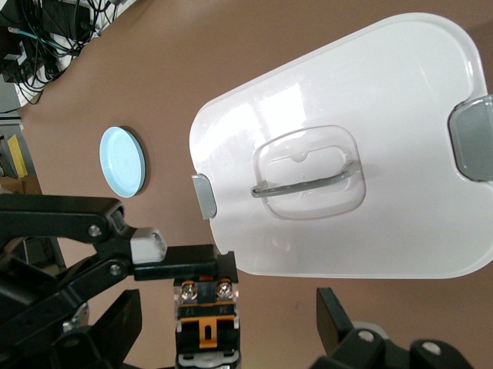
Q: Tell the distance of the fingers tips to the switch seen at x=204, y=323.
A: approx 2.2 cm
